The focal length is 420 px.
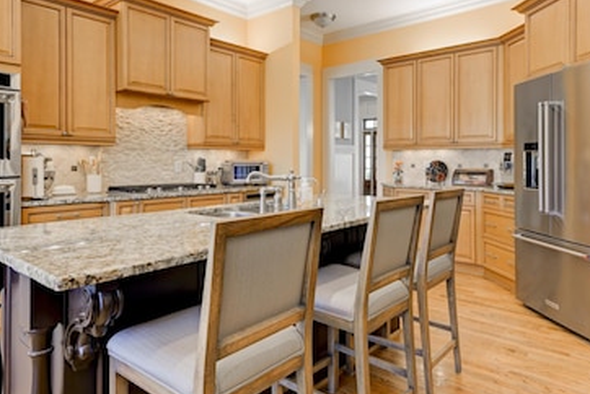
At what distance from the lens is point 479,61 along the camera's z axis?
14.5 ft

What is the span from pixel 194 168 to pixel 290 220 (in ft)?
12.0

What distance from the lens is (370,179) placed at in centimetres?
813

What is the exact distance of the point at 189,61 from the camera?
161 inches

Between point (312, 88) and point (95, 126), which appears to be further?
point (312, 88)

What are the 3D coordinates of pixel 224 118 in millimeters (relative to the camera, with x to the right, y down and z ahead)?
(-773, -888, 4584)

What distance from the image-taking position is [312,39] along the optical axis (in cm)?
592

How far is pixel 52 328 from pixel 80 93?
8.77 feet

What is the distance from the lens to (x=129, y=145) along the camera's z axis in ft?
13.4

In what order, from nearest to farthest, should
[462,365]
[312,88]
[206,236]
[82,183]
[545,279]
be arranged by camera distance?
[206,236] < [462,365] < [545,279] < [82,183] < [312,88]

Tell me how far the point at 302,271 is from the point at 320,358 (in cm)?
120

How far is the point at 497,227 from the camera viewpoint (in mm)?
4061

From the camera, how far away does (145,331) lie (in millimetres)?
1298

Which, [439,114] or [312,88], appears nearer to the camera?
[439,114]

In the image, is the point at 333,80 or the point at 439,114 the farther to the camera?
the point at 333,80

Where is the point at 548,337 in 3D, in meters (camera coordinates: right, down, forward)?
(1.70, 0.93, 2.90)

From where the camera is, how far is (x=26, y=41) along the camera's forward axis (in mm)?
3064

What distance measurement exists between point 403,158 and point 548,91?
8.52 feet

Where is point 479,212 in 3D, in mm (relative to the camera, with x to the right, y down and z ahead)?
(1878, 136, 4277)

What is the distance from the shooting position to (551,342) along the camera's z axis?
9.27 ft

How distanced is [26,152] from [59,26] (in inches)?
40.4

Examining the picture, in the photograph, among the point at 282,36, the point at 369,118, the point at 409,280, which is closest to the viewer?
the point at 409,280

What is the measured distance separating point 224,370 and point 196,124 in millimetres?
3675
